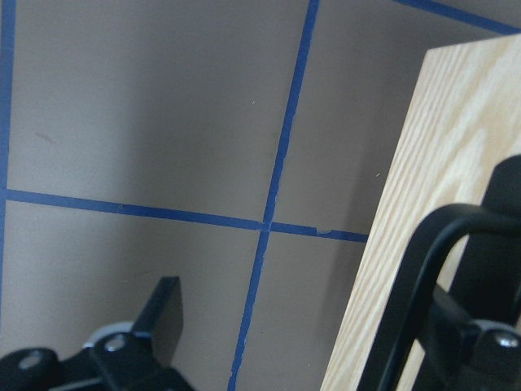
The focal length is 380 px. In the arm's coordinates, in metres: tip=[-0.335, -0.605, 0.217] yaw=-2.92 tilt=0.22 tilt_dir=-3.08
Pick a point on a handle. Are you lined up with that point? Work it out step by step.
Handle: at (419, 278)
Spot straight below the gripper: (234, 182)
Error right in the image ≈ 0.029 m
Error up in the image ≈ 0.021 m (measured in the arm's xy plane; from this camera angle, the point appears below the landing spot)
Image right, in the arm's axes = (cos(yaw), sin(yaw)) = (cos(-2.92), sin(-2.92)) = (-0.976, -0.220)
Image up, in the arm's axes = (-sin(yaw), cos(yaw)) = (0.220, -0.976)
Move = error right × image right + error up × image up = 0.029 × (-0.976, -0.220) + 0.021 × (0.220, -0.976) = (-0.024, -0.027) m
New position = tip + move = (-0.335, -0.605) + (-0.024, -0.027) = (-0.359, -0.632) m
Length of the move = √((-0.024)² + (-0.027)²) = 0.036 m
Lined up (within 0.02 m)? 0.036 ≥ 0.02, so no
